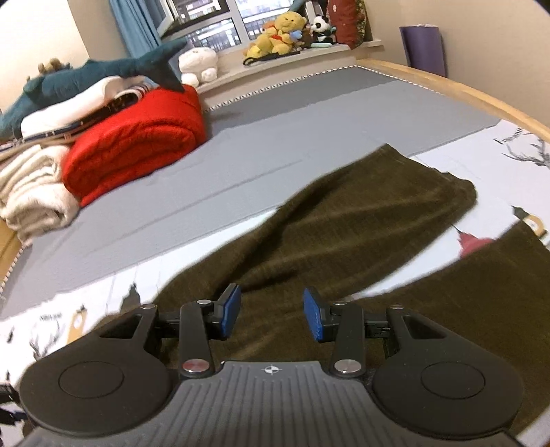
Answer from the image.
How far is the bed at (275, 113) located from point (244, 154)? ~11.2 inches
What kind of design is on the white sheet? It has a scattered print of small dark, purple and yellowish motifs.
Which has more distance from the camera: the folded red blanket at (137, 137) or the bed at (275, 113)? The bed
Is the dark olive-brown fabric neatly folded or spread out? It is spread out loosely.
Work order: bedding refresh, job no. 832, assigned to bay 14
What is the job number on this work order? Job no. 832
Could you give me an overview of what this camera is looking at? The view shows a bed with dark olive-brown fabric spread across it, seen past a black gripper with blue-tipped fingers. Folded textiles are piled along the left side. Behind the bed, soft toys sit on a ledge near a window.
how about point (301, 13), is it farther than 90 inches from the camera
Answer yes or no. No
